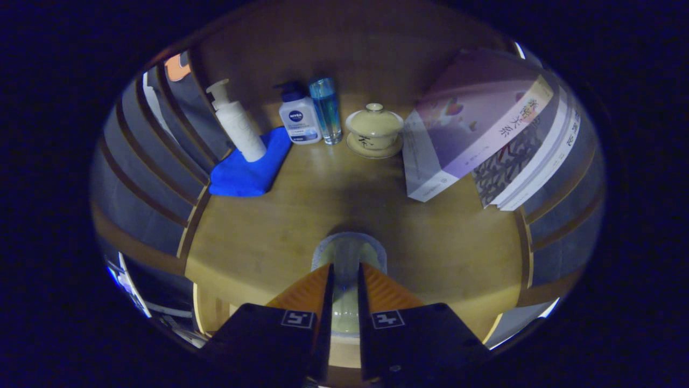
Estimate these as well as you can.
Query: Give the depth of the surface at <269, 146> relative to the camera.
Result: 278 millimetres.
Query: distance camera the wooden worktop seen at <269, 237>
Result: 198 millimetres.
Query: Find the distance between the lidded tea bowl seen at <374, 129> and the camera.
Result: 203 millimetres.
